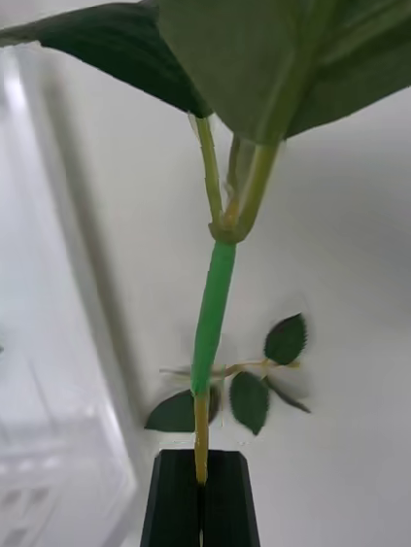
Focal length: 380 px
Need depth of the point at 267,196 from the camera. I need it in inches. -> I'd estimate 11.0 inches.
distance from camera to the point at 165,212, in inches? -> Around 11.3 inches.
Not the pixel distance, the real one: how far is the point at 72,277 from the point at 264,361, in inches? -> About 6.6 inches.
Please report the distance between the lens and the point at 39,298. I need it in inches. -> That's 12.0 inches.
